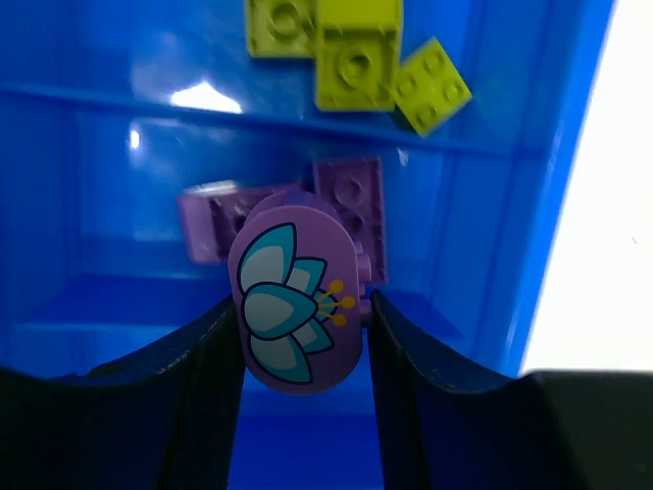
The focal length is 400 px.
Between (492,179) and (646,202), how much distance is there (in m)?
0.15

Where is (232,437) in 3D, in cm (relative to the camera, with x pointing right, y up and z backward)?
(-2.8, -5.8, -12.1)

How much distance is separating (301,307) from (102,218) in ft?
0.42

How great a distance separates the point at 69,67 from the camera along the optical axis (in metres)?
0.17

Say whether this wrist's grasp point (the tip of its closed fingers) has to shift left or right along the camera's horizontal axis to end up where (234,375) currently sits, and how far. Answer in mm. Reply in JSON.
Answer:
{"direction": "left", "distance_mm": 22}

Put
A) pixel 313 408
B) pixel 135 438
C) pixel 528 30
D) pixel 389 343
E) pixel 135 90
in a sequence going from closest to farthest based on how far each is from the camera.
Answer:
1. pixel 135 438
2. pixel 389 343
3. pixel 528 30
4. pixel 135 90
5. pixel 313 408

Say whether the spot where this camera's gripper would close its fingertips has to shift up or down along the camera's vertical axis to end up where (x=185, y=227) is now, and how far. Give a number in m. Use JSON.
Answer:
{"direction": "up", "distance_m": 0.027}

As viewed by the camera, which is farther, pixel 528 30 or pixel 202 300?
pixel 202 300

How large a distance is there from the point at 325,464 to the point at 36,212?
0.18 m

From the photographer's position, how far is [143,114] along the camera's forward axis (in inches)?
7.22

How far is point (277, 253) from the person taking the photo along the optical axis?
0.12 m

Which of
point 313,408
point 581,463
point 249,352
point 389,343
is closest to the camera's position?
point 581,463

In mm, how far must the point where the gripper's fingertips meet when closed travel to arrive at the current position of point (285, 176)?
75

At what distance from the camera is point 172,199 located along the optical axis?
19.5 centimetres

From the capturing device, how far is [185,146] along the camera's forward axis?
0.19 meters

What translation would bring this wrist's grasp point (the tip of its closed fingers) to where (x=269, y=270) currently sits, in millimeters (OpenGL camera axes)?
(-10, 11, 30)

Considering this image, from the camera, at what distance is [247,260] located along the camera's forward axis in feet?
0.39

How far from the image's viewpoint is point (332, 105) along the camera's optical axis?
0.16 meters

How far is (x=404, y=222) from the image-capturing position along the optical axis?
0.22m

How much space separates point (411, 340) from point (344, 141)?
0.13 meters

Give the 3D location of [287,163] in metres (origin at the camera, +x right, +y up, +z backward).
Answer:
(-0.019, 0.042, -0.199)

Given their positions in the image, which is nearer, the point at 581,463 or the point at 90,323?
the point at 581,463

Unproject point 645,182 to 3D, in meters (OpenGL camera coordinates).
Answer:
(0.195, 0.040, -0.240)

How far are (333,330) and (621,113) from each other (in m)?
0.22

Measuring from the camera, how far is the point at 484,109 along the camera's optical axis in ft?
0.58

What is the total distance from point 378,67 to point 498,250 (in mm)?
88

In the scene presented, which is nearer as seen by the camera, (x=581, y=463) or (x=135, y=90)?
(x=581, y=463)
